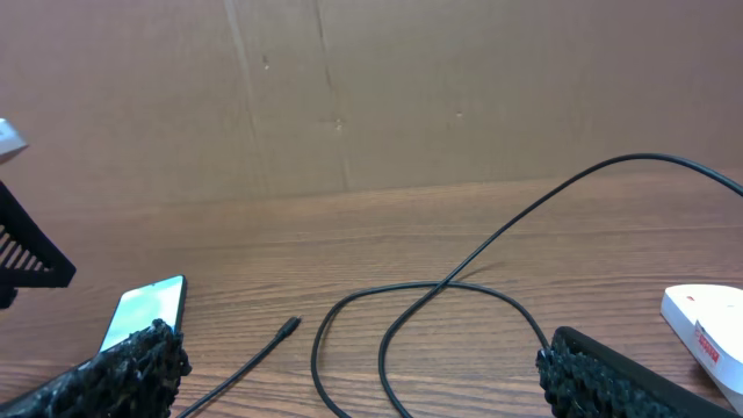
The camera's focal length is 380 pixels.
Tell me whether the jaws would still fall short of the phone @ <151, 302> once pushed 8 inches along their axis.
Yes.

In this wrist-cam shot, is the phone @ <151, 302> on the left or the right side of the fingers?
Left.

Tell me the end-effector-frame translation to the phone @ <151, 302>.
9.8 inches left, 8.1 inches down and 10.7 inches forward.

